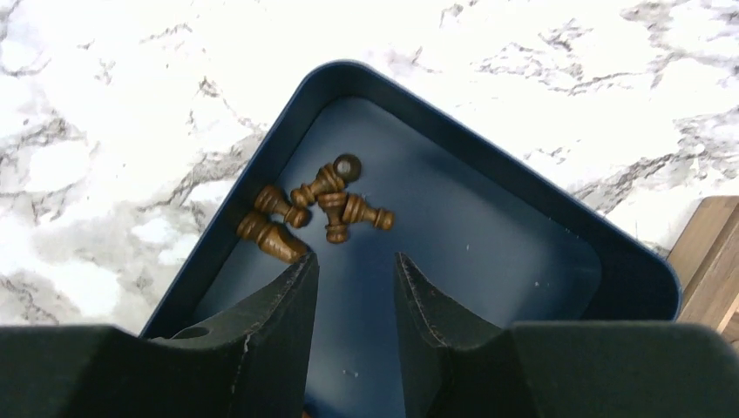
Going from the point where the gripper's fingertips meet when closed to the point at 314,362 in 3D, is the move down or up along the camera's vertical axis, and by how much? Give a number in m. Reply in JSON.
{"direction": "down", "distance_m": 0.065}

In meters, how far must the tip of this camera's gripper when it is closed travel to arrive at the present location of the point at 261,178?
0.065

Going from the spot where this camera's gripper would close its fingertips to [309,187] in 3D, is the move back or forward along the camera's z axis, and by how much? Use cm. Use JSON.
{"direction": "forward", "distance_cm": 4.8}

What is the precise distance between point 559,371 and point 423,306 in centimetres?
6.0

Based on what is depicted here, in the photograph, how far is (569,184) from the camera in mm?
210

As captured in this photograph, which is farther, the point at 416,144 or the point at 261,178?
the point at 416,144

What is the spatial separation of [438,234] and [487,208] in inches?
1.21

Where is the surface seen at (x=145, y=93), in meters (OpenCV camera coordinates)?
(-0.130, -0.069, 0.213)

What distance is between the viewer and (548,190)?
0.160m

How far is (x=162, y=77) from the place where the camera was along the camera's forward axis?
0.698 feet

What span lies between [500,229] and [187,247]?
17.7 cm

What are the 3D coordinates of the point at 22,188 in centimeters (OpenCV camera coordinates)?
(-20.2, -1.5, 21.5)

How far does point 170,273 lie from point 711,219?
11.69 inches

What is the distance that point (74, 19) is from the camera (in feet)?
0.700

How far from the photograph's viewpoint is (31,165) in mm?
215

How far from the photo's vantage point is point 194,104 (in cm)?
21.3

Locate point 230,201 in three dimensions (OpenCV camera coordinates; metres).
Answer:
(-0.061, -0.005, 0.160)

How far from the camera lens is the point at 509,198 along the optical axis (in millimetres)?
209

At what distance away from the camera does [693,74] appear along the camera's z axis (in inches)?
8.16

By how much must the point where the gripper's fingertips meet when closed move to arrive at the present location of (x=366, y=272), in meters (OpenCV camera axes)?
(0.004, 0.014, 0.062)

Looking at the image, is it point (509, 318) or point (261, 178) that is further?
point (509, 318)

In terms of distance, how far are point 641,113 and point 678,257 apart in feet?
0.266

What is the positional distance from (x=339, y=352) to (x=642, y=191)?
193 millimetres

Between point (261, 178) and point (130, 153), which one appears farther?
point (130, 153)

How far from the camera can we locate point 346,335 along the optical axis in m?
0.212
